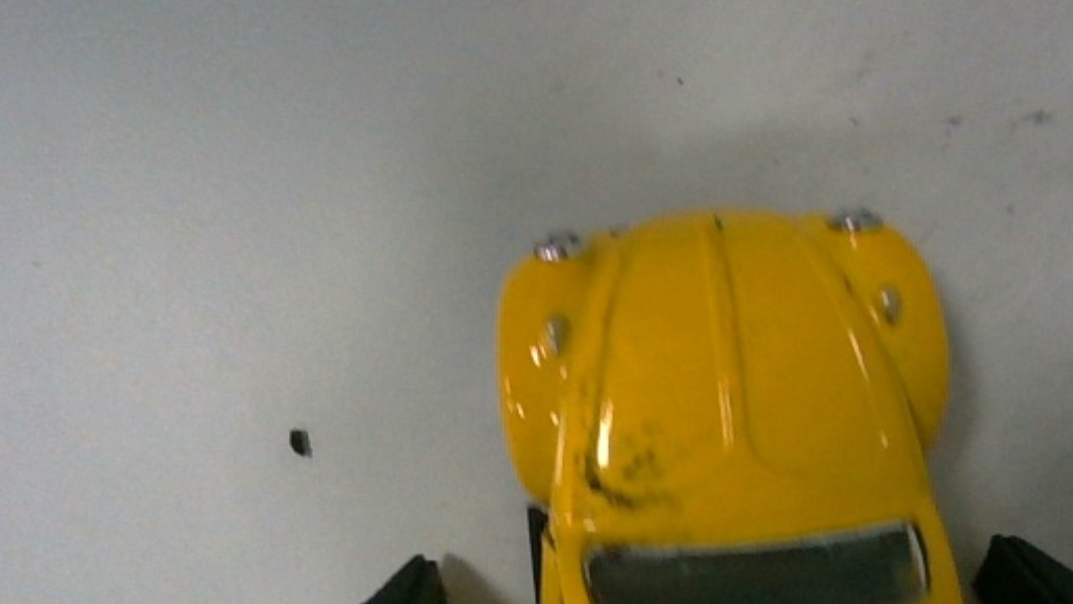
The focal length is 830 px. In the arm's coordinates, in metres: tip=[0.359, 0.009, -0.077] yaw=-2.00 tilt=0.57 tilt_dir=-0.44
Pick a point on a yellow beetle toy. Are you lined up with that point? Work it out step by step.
Yellow beetle toy: at (746, 540)
Where the gripper would land: (674, 568)
Error right in the picture ≈ 0.005 m
Error up in the picture ≈ 0.007 m
Picture right, in the arm's axes = (cos(yaw), sin(yaw)) = (cos(-2.00), sin(-2.00)) = (-0.416, -0.909)
Picture up, in the arm's axes = (-sin(yaw), cos(yaw)) = (0.909, -0.416)
Move = error right * picture right + error up * picture up = 0.005 * (-0.416, -0.909) + 0.007 * (0.909, -0.416) = (0.004, -0.007) m
Target = tip + move = (0.359, 0.009) + (0.004, -0.007) = (0.363, 0.002) m
Length of the move = sqrt(0.004^2 + (-0.007)^2) = 0.008 m
Lined up (within 0.02 m)? 0.008 < 0.02, so yes
